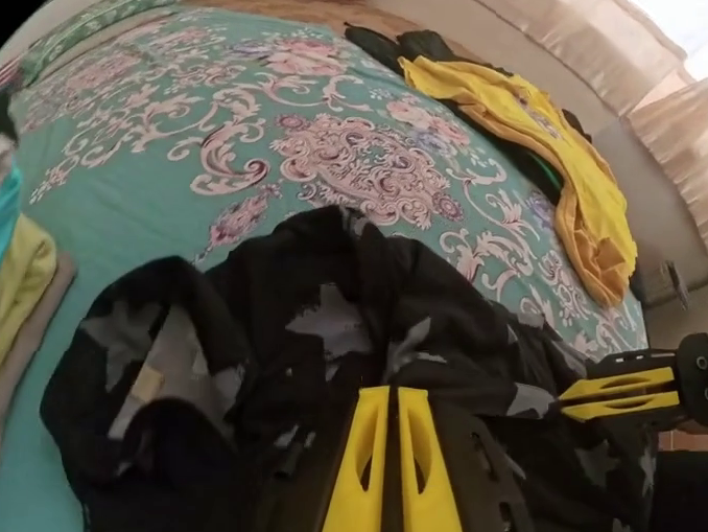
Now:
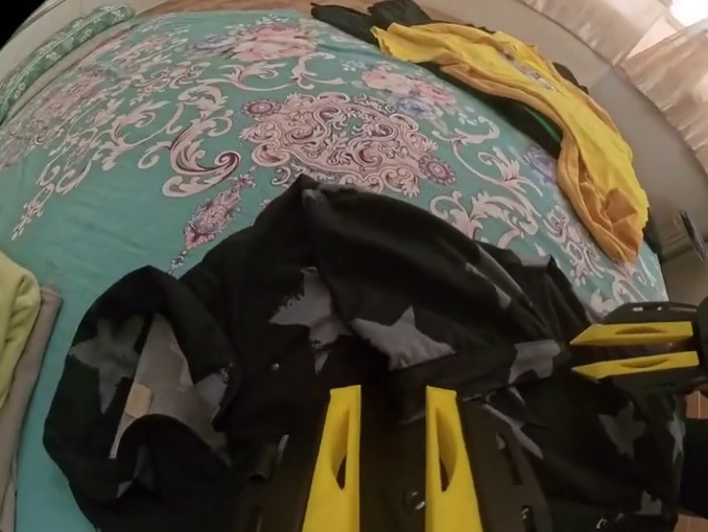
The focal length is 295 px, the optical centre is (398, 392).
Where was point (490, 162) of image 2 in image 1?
[495, 204]
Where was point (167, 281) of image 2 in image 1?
[194, 273]
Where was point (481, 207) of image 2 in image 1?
[485, 246]
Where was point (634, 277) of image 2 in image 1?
[616, 322]
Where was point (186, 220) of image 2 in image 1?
[212, 218]
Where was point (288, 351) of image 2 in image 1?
[302, 358]
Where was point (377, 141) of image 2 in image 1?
[396, 172]
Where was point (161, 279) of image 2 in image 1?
[189, 270]
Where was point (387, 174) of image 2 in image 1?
[404, 205]
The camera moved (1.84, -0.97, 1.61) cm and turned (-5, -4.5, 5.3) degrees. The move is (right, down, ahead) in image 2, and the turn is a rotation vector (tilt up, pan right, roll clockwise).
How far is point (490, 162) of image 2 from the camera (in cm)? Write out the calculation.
Match in image 1: (495, 204)
Lens distortion: too large to triangulate
Depth ≈ 32.1 cm
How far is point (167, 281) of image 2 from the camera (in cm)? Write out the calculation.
Match in image 1: (194, 273)
Lens distortion: too large to triangulate
Depth ≈ 14.7 cm
